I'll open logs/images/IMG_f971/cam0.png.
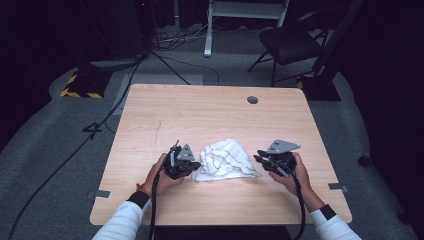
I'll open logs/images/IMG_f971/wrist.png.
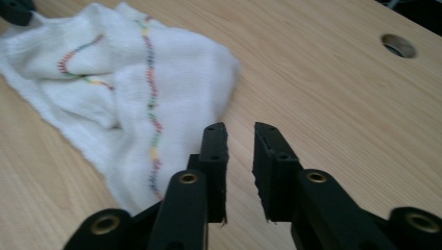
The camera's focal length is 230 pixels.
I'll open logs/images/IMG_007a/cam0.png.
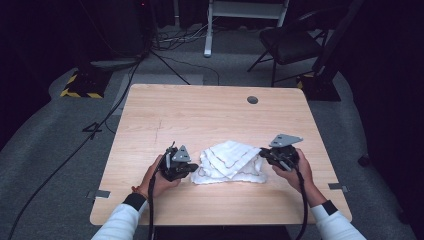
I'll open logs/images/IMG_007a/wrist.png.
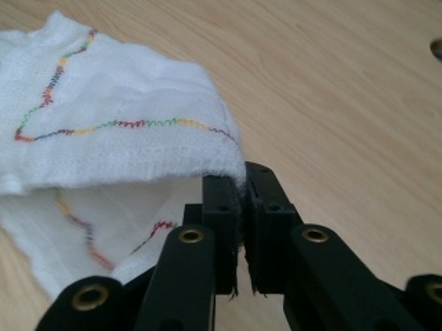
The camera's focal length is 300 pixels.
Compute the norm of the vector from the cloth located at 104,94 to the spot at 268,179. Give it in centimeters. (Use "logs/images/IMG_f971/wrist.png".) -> 14
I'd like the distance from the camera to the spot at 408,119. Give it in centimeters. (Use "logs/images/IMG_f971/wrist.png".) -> 23
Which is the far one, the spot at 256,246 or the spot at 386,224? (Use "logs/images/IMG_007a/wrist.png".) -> spot at 386,224
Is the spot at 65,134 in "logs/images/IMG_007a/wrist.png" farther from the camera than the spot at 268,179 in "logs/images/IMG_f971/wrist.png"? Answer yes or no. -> yes
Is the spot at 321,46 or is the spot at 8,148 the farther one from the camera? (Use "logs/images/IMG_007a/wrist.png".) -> spot at 321,46
